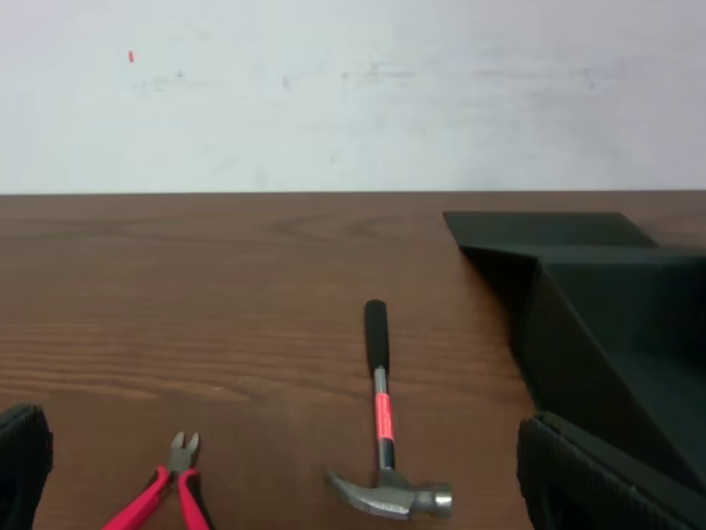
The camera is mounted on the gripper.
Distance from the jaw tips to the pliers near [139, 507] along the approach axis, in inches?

3.7 inches ahead.

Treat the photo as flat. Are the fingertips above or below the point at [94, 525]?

The fingertips appear above the point at [94, 525] in the photo.

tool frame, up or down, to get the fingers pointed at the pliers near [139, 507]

Move down.

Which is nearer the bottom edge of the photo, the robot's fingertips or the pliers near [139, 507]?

The pliers near [139, 507] is closer to the bottom edge than the robot's fingertips.

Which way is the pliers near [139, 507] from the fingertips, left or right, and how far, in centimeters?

7.5 centimeters to the left or so.

